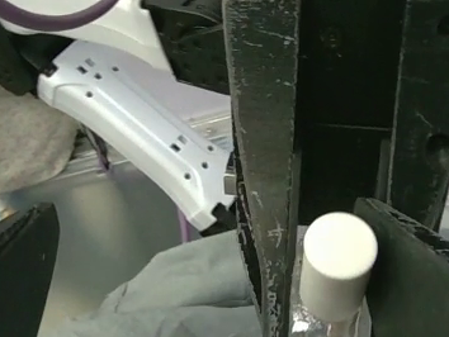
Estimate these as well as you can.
Would you mind estimating how wide the white cap at pixel column 338, row 240 is?
-> 1.4 centimetres
